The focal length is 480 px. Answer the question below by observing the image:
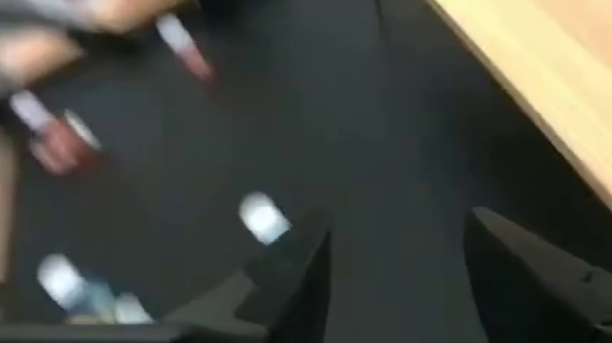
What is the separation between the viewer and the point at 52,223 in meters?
0.53

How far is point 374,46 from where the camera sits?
0.52 m

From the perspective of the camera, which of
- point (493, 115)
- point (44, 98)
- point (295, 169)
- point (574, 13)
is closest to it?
point (574, 13)

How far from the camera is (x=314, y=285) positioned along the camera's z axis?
0.273 ft

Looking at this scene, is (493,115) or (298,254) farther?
(493,115)

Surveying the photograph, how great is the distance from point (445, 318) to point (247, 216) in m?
0.20

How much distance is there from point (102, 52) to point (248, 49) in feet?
0.76

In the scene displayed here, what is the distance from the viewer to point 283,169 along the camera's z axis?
0.47 metres

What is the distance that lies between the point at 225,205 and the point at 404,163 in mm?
176

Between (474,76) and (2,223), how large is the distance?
53.2 centimetres

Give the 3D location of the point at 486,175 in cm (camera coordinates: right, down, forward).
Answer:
(15.6, 0.3, 39.6)

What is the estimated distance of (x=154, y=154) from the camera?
53.7 centimetres

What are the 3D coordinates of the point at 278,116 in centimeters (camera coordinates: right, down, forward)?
(-2.8, -5.9, 50.8)

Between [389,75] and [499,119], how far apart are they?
12.6 cm

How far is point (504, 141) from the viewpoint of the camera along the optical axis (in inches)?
16.01

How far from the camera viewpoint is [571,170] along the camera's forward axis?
0.37m

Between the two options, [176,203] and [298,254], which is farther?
[176,203]

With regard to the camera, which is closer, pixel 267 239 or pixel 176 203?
pixel 267 239

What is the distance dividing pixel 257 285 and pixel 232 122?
467 millimetres

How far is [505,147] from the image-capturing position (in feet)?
1.32

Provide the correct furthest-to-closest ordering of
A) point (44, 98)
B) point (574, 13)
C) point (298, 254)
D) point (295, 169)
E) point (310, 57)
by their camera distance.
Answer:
point (44, 98), point (310, 57), point (295, 169), point (574, 13), point (298, 254)

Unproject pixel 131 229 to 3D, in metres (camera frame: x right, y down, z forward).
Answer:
(-0.172, 0.057, 0.492)

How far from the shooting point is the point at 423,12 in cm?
52.1
